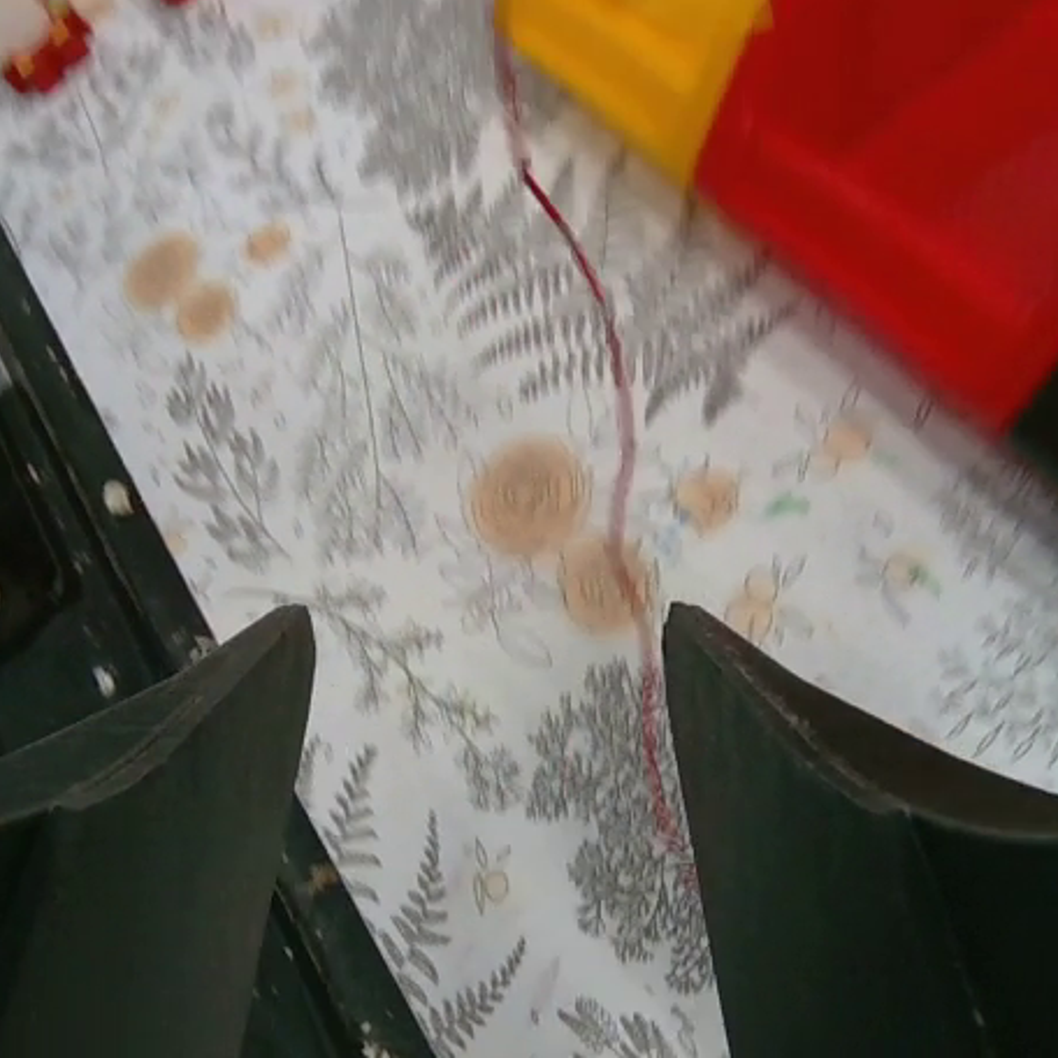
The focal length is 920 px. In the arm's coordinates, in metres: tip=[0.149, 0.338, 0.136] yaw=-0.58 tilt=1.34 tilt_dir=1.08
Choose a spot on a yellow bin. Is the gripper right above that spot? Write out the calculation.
Yellow bin: pixel (683, 24)
Going straight down, the gripper lands at: (641, 758)
Gap right in the picture ≈ 0.036 m
Gap up in the picture ≈ 0.268 m
Picture right, in the arm's axes = (cos(yaw), sin(yaw)) = (cos(-0.58), sin(-0.58)) = (0.836, -0.548)
Picture up, in the arm's axes = (-sin(yaw), cos(yaw)) = (0.548, 0.836)
Move = gap right · picture right + gap up · picture up = 0.036 · (0.836, -0.548) + 0.268 · (0.548, 0.836) = (0.177, 0.204) m
New position = tip + move = (0.149, 0.338) + (0.177, 0.204) = (0.326, 0.542) m
Length of the move = √(0.177² + 0.204²) = 0.270 m
Lined up (within 0.02 m)? 0.270 ≥ 0.02, so no
